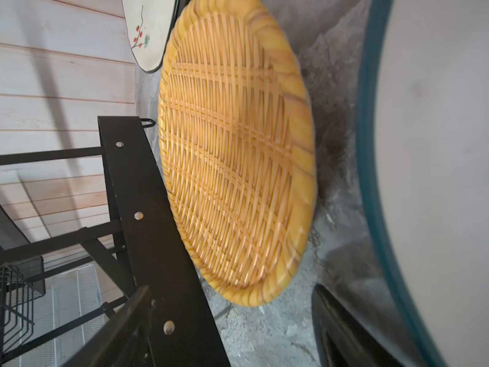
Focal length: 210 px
fingers-to-yellow woven plate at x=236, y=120 vertical offset, gripper frame (mm; count up as positive): +62
approach-axis distance from the fingertips to the yellow woven plate (mm): 64
